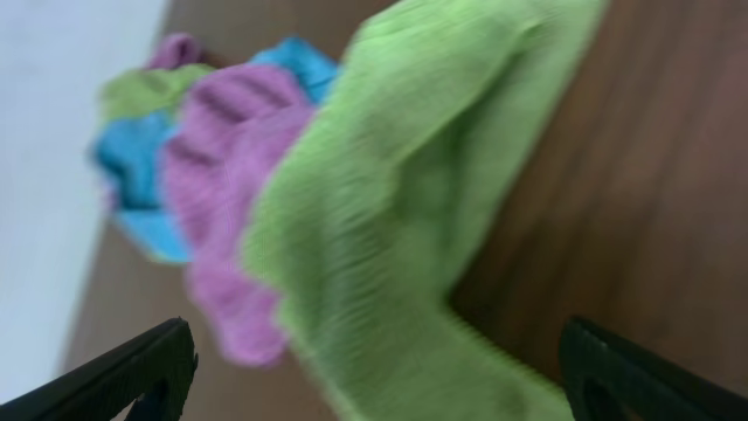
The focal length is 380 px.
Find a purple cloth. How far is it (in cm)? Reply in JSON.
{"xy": [180, 52], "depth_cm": 38.9}
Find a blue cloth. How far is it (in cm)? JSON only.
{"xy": [133, 139], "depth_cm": 31.8}
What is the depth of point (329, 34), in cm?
26.7
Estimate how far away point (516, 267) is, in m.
0.155
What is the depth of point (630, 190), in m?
0.134
